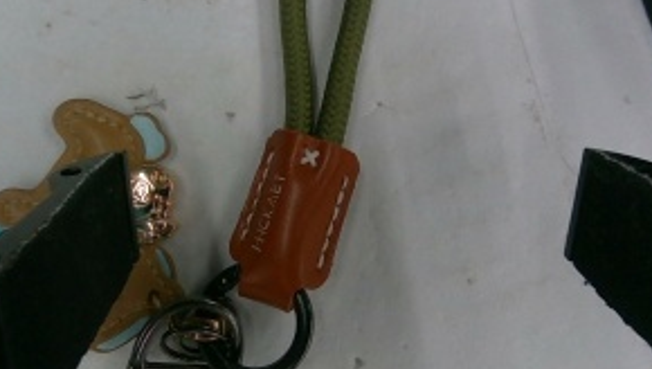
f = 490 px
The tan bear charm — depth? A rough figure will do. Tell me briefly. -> The tan bear charm appears at a camera distance of 0.11 meters.
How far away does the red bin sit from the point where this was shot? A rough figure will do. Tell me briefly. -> I can't spot any red bin.
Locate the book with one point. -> This image doesn't seem to have a book in it.
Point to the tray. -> I don't see any tray in this image.
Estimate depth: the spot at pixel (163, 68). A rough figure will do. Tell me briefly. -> The spot at pixel (163, 68) has a depth from the camera of 0.12 meters.
